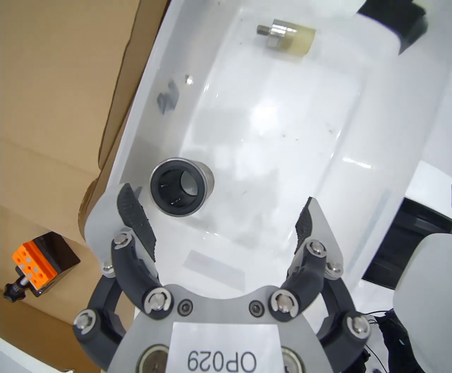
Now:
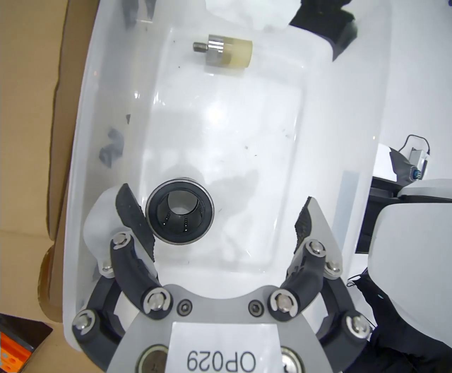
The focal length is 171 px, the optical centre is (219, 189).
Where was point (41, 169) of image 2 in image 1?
[105, 118]
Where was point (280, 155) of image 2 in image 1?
[319, 150]
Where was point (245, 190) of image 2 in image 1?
[274, 177]
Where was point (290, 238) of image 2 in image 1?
hidden
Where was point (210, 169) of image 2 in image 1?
[244, 151]
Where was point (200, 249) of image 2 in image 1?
[218, 224]
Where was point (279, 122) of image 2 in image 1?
[324, 115]
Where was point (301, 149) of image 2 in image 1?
[343, 148]
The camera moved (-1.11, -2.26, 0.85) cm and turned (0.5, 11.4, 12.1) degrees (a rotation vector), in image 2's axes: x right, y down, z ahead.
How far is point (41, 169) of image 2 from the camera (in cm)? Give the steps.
Match in image 1: (105, 118)
Lens distortion: too large to triangulate
Depth by eye: about 12.2 cm
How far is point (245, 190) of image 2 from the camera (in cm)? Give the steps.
Match in image 1: (274, 177)
Lens distortion: small
Corrected for the turn = (274, 177) rotated by (-0.5, -11.4, -12.1) degrees = (235, 172)
Shift in y = 172 - 190 = -18 px
Pixels from centre = 172 - 189 = -17 px
Depth = (focal length * move down - pixels from centre * move ahead) / shift = (171 * (-2.26) - (-17) * 0.85) / (-18) = (-386.46 - (-14.45)) / (-18) = -372.01 / (-18) = 20.7 cm
